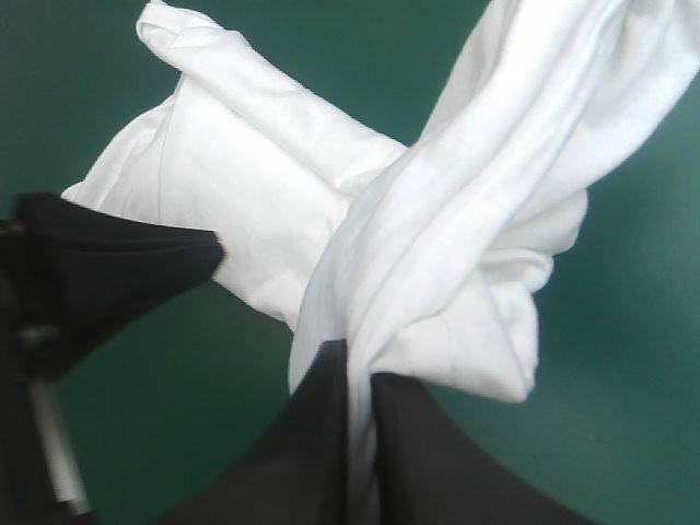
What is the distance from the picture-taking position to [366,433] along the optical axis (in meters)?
0.106

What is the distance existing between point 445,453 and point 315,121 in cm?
23.7

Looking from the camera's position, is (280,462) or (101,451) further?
(101,451)

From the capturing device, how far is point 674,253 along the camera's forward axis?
0.232m

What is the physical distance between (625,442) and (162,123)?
302 mm

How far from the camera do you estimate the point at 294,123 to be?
0.958 ft

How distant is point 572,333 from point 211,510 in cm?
22.0

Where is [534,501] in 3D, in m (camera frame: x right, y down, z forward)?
(0.021, 0.030, 0.063)

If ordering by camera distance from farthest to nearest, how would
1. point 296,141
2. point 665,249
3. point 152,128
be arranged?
point 152,128 > point 296,141 > point 665,249

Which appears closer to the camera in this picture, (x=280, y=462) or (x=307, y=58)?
(x=280, y=462)

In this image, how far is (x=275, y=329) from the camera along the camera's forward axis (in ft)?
1.054

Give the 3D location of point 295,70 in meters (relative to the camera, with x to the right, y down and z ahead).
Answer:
(-0.032, -0.102, 0.332)

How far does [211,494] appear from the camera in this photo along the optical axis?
66mm

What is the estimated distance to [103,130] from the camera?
40.7cm

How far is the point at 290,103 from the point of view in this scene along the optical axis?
11.74 inches

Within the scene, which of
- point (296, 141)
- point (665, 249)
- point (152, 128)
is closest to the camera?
point (665, 249)

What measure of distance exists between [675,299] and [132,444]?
13.12 inches

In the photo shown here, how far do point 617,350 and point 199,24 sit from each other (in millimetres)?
297

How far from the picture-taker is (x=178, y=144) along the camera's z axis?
31.6cm

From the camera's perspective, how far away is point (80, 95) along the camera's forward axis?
1.389 feet

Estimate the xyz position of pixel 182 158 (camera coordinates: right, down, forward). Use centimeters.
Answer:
(-9.6, -4.6, 31.4)

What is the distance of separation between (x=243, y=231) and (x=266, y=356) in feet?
0.266

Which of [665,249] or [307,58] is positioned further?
[307,58]
